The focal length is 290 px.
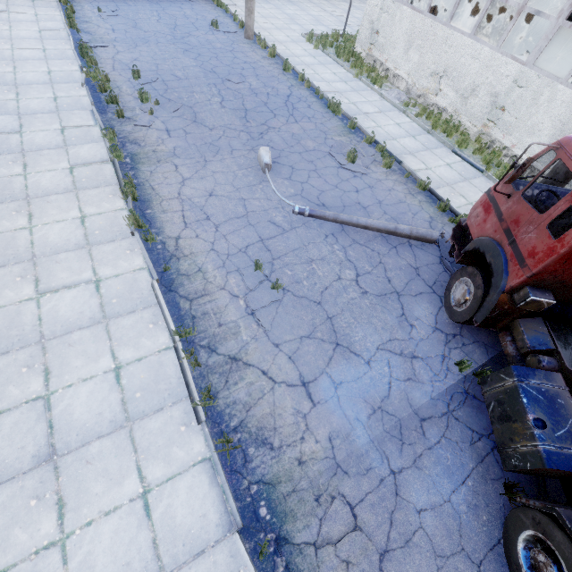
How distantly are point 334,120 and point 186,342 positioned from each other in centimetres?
1057

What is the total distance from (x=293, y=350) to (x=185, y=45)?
15.8 m

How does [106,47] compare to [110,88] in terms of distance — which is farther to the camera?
[106,47]

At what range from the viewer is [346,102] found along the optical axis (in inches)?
497

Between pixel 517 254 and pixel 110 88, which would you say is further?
pixel 110 88

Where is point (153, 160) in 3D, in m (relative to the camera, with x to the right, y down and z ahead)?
(-3.87, -3.66, 8.34)

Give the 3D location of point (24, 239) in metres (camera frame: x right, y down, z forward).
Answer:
(-5.64, -0.99, 6.17)

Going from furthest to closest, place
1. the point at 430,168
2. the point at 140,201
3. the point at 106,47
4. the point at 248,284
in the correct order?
1. the point at 106,47
2. the point at 430,168
3. the point at 140,201
4. the point at 248,284

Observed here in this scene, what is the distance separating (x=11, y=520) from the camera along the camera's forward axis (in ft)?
12.2

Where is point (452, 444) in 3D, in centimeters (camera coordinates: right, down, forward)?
(297, 283, 510)

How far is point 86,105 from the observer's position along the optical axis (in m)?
9.42

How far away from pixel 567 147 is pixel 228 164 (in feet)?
25.2

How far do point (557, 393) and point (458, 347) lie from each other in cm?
203

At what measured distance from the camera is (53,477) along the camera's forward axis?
4.03 metres

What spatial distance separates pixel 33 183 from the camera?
712 centimetres

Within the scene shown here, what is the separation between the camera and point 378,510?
438 centimetres

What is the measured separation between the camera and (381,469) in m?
4.70

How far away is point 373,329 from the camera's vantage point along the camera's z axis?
621 cm

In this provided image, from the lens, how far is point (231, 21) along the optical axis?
16.6 meters

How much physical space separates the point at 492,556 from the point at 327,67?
729 inches

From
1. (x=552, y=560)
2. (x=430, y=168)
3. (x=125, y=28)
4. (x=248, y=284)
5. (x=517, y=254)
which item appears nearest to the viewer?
(x=552, y=560)

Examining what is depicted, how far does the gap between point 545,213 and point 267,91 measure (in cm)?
1142

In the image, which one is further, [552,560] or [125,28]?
[125,28]
